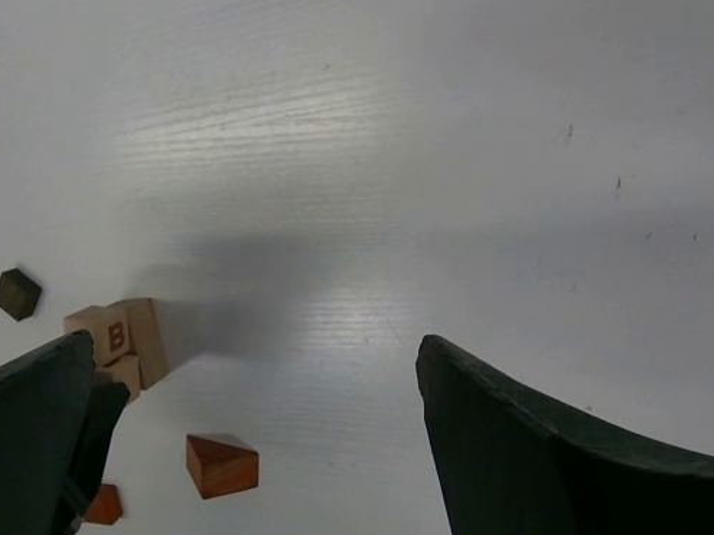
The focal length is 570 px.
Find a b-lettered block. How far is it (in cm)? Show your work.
Pixel: (107, 322)
Endpoints: (94, 306), (98, 365)
Size in pixels = sqrt((98 - 94)**2 + (365 - 306)**2) = 59 px
Physical size ~ 3.9 cm
Depth = focal length * physical size / size in pixels = 570 * 3.9 / 59 = 37.7 cm
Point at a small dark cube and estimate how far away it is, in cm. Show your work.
Pixel: (18, 293)
Endpoints: (5, 309), (29, 279)
Size in pixels = sqrt((29 - 5)**2 + (309 - 279)**2) = 38 px
Physical size ~ 3.1 cm
Depth = focal length * physical size / size in pixels = 570 * 3.1 / 38 = 46.5 cm
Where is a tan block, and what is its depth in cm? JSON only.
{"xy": [126, 372], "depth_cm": 37.5}
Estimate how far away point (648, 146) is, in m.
0.276
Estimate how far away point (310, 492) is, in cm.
39.9
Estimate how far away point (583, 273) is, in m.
0.300
